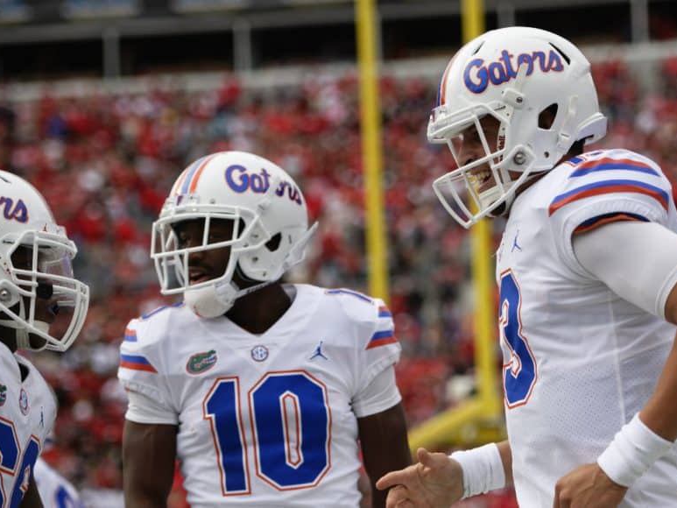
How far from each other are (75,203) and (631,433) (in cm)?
2373

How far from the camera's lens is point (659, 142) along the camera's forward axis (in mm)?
26350

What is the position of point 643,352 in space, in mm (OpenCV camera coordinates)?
(537, 174, 4105)

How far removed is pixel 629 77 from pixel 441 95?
2558cm

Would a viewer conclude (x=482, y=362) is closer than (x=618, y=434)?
No

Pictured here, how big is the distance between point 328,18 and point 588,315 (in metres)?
32.6

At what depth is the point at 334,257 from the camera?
23.3 metres

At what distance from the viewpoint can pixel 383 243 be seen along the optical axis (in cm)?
1318

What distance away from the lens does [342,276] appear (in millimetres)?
23047

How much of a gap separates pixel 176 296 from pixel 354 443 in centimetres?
1409

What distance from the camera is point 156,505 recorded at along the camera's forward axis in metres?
5.60

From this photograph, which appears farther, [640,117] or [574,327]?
[640,117]

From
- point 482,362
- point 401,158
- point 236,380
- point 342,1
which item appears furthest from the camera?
point 342,1

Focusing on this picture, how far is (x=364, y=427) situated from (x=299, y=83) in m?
27.1

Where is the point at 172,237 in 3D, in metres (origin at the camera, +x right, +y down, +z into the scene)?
(-0.42, -0.04, 5.87)

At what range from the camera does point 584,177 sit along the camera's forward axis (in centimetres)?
406

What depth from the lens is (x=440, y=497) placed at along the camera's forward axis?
4665mm

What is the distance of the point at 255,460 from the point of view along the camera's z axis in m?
5.49

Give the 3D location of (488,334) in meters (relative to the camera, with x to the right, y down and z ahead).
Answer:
(0.91, 0.49, 14.22)

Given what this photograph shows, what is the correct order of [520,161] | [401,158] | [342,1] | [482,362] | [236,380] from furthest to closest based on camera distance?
[342,1], [401,158], [482,362], [236,380], [520,161]

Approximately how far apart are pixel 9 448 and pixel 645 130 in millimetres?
22826

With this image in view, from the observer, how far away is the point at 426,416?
19098 millimetres

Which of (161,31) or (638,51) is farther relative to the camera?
(161,31)
